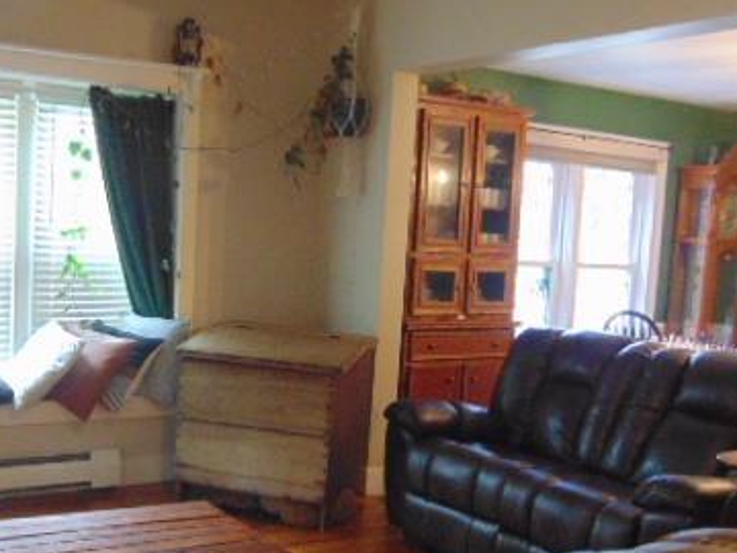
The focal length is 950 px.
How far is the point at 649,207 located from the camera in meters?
7.67

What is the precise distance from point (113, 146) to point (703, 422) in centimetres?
297

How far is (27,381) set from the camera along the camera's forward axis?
14.0 ft

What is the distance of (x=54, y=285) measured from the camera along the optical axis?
4.72 meters

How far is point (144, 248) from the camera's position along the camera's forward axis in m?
4.80

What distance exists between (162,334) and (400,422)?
1324mm

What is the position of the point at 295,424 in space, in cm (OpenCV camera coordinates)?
(-33, 67, 427)

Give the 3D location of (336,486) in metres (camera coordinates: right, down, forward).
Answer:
(-0.15, 0.97, 4.35)

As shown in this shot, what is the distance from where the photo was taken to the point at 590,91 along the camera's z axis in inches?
281

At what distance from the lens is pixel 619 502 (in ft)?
10.8

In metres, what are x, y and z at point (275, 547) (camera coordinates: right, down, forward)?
(-0.27, 0.80, 2.74)

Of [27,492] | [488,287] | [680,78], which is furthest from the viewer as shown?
[680,78]

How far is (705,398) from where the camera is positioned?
12.1 feet

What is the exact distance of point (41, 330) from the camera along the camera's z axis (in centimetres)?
459

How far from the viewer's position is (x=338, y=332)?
511 cm

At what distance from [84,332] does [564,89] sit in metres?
3.93

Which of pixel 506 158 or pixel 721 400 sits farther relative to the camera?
pixel 506 158

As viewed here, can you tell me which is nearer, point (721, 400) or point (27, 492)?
point (721, 400)

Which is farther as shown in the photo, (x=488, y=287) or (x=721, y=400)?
(x=488, y=287)

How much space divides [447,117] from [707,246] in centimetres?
326

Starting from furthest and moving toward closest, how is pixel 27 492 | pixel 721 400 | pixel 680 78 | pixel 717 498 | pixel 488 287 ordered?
pixel 680 78
pixel 488 287
pixel 27 492
pixel 721 400
pixel 717 498

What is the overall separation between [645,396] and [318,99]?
232cm

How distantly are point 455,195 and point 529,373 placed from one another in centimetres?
145
